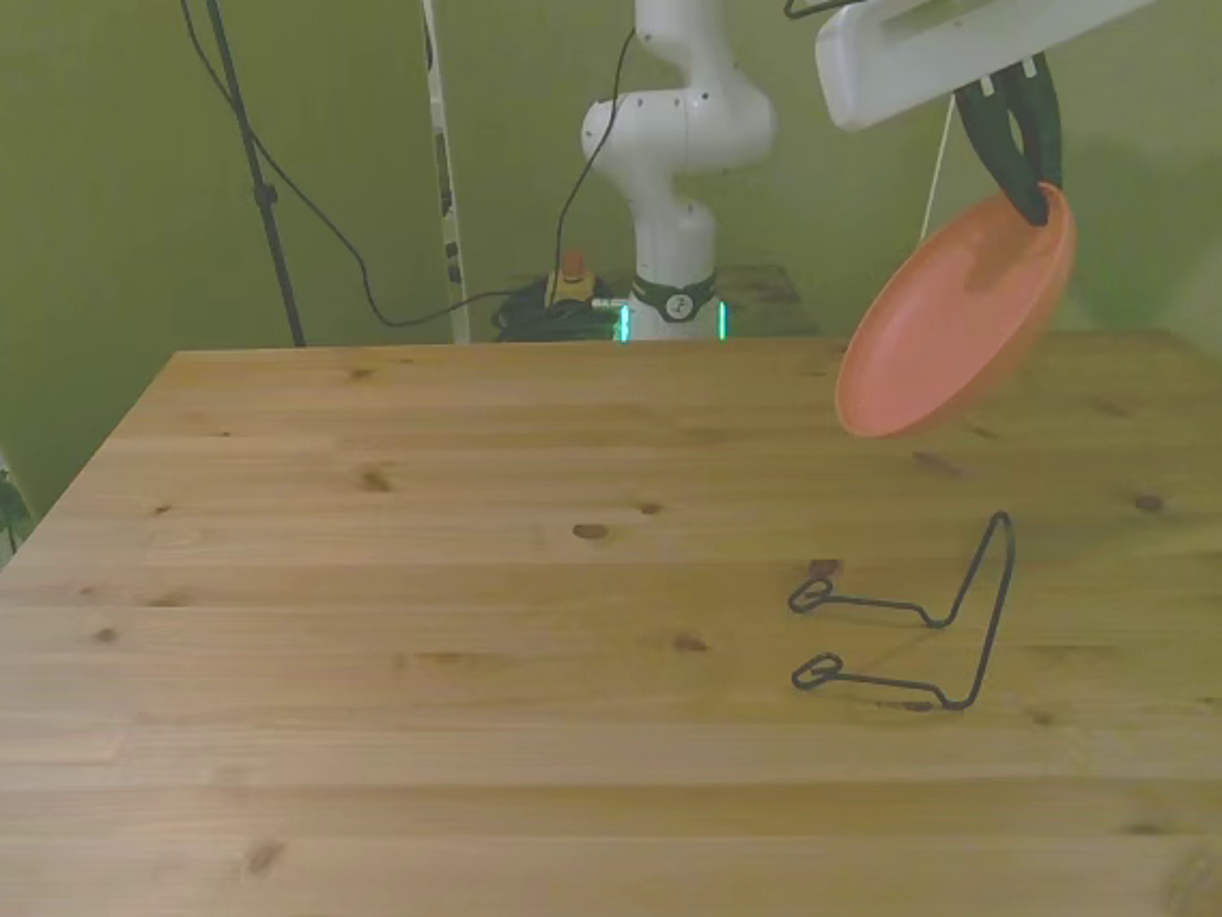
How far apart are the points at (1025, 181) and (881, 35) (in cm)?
12.8
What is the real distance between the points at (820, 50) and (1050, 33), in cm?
13.2
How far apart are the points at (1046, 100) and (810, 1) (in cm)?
15.5
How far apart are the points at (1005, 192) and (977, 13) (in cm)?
11.0
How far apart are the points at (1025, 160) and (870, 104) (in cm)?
10.5
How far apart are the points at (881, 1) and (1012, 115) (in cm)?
10.8
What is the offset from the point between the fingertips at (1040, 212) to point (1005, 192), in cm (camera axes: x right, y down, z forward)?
-2.0, -1.3, 0.4
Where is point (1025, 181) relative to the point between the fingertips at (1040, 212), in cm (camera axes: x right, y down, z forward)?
-1.7, -1.5, -1.4
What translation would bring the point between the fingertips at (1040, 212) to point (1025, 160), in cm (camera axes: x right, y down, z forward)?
-1.9, -2.8, -1.6
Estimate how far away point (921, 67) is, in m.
0.496
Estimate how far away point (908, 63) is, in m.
0.495
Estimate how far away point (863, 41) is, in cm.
49.3
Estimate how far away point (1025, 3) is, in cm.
48.9
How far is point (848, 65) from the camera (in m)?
0.492
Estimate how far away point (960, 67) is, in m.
0.496
